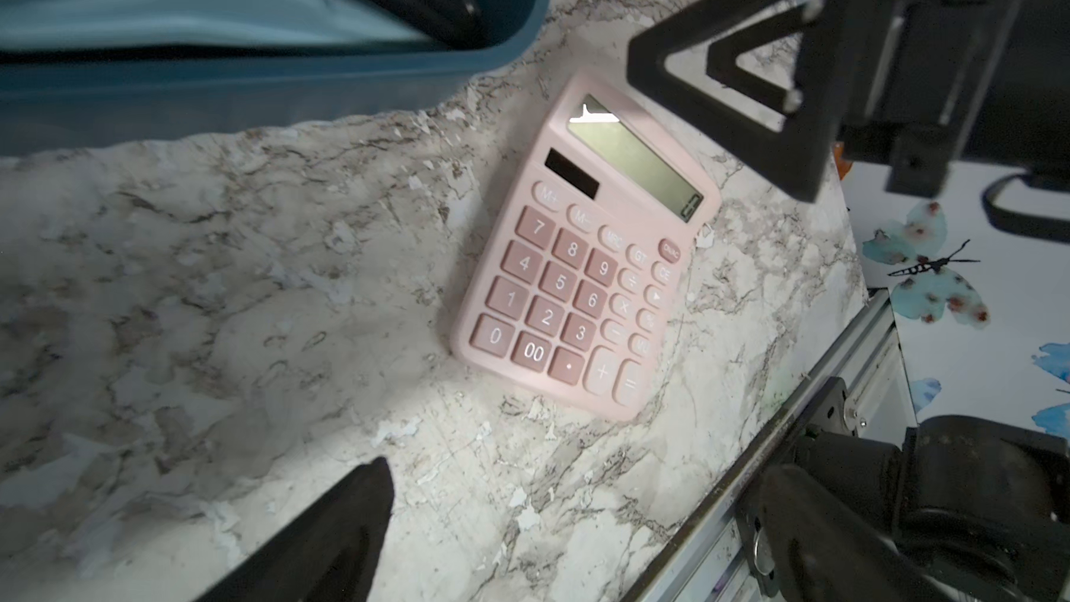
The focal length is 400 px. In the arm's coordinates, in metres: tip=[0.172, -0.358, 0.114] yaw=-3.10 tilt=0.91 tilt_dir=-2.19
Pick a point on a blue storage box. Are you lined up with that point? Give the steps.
Blue storage box: pixel (127, 92)
Going straight down, the gripper lands at: (429, 422)
Error right in the picture: about -0.091 m
Error up in the picture: about 0.080 m
Picture right, in the arm's axes = (cos(yaw), sin(yaw)) = (cos(-3.10), sin(-3.10)) = (-0.999, -0.042)
Picture up, in the arm's axes = (-sin(yaw), cos(yaw)) = (0.042, -0.999)
Move = error right * picture right + error up * picture up = -0.091 * (-0.999, -0.042) + 0.080 * (0.042, -0.999) = (0.094, -0.076) m
Target = tip + move = (0.172, -0.358) + (0.094, -0.076) = (0.266, -0.434) m
Length of the move = sqrt(0.094^2 + (-0.076)^2) = 0.121 m
Lined up (within 0.02 m)? 0.121 >= 0.02, so no
